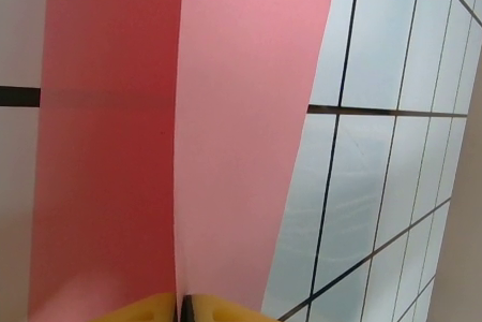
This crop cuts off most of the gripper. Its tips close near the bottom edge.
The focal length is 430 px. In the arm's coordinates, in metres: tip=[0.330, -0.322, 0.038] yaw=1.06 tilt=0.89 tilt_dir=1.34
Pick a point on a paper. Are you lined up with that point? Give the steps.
Paper: pixel (251, 59)
Where the gripper would land if lowered straight down: (106, 273)
Gap right in the image ≈ 0.064 m
Gap up in the image ≈ 0.053 m
Image right, in the arm's axes = (cos(yaw), sin(yaw)) = (cos(1.06), sin(1.06)) = (0.489, 0.872)
Image up, in the arm's axes = (-sin(yaw), cos(yaw)) = (-0.872, 0.489)
Move = gap right × image right + gap up × image up = 0.064 × (0.489, 0.872) + 0.053 × (-0.872, 0.489) = (-0.015, 0.082) m
Goal = tip + move = (0.330, -0.322) + (-0.015, 0.082) = (0.315, -0.240) m
Length of the move = √((-0.015)² + 0.082²) = 0.083 m
Lined up (within 0.02 m)? 0.083 ≥ 0.02, so no
